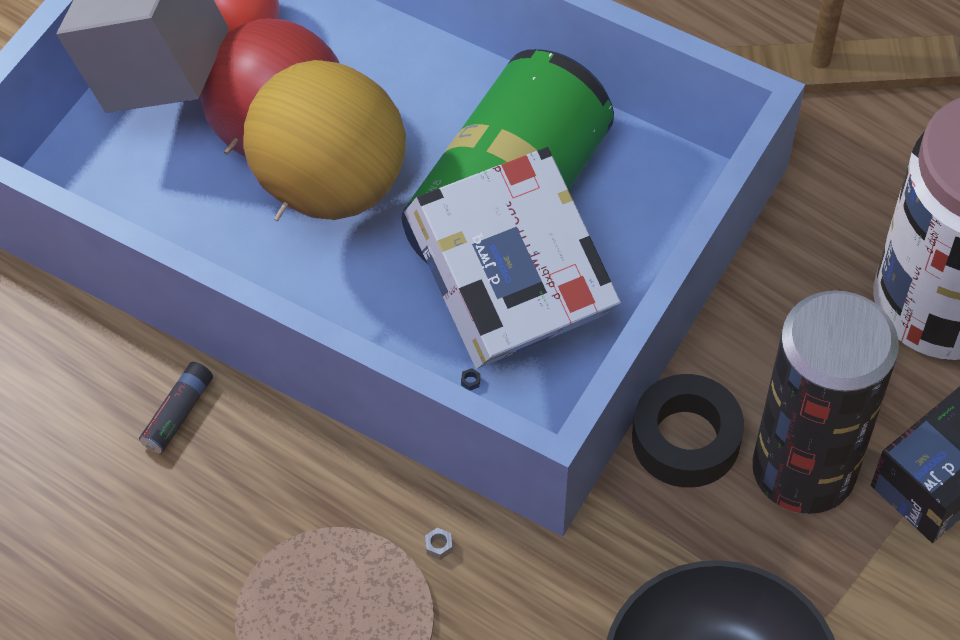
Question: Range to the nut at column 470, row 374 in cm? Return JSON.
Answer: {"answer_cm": 110.2}

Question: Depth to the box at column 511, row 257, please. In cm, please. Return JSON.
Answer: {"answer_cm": 104.8}

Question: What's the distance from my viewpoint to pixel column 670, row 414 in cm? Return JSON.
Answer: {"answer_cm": 109.4}

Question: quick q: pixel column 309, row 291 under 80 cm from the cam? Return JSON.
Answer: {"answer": false}

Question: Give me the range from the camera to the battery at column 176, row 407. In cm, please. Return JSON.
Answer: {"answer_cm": 108.3}

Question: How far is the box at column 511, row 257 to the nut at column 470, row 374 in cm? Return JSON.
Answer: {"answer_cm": 8.3}

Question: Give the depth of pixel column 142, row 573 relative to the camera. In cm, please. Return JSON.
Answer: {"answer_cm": 105.0}

